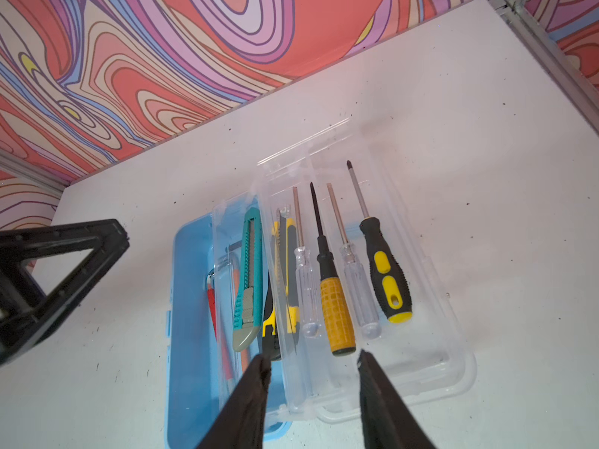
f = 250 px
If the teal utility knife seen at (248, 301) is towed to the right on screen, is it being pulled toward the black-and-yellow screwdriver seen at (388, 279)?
Yes.
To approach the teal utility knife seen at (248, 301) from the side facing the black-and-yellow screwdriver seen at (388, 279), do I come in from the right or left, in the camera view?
Right.
